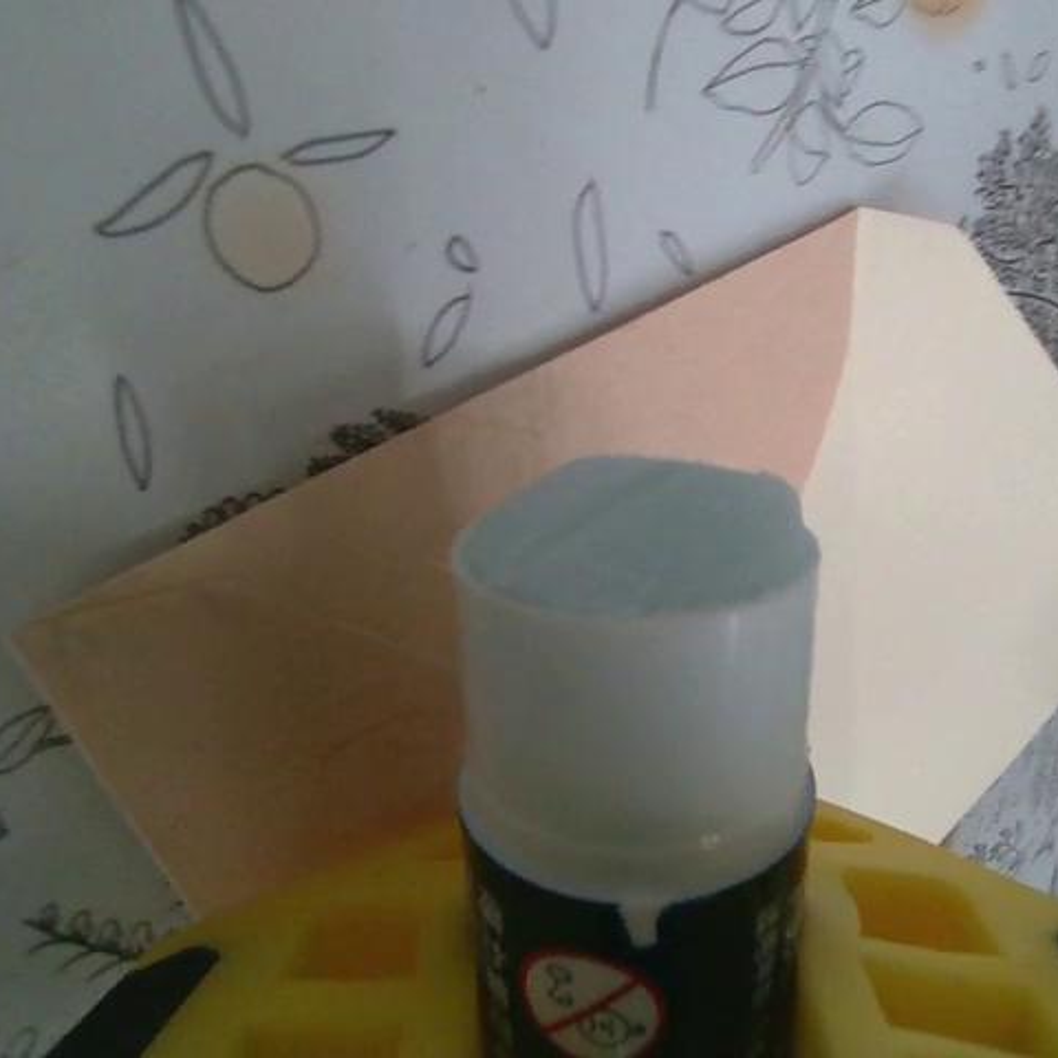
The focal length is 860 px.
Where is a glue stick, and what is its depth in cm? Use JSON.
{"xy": [638, 594], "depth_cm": 4.6}
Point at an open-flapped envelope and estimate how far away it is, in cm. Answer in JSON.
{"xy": [254, 684], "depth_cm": 7.6}
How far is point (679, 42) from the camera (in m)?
0.091
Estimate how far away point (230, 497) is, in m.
0.070
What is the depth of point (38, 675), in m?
0.064
